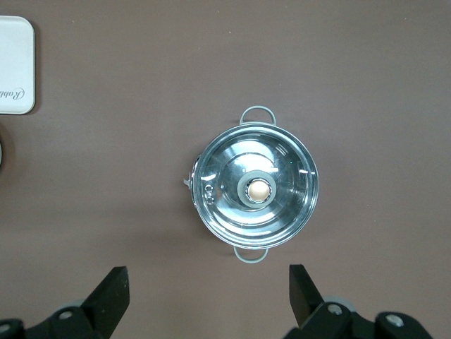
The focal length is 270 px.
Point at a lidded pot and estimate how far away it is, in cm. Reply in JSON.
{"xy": [255, 185], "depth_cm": 48.1}
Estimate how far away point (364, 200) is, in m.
0.655
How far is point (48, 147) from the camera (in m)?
0.645
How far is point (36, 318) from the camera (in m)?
0.664
